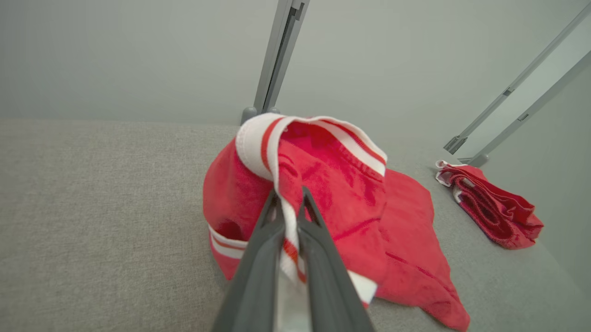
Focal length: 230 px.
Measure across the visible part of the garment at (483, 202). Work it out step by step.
Actual size ≈ 18.6 cm
Opposite edges: (437, 173), (536, 237)
Apparent size = √((536 - 437)² + (237 - 173)²) = 118 px
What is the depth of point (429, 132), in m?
1.01
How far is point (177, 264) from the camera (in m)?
0.18
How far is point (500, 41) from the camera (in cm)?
72.8
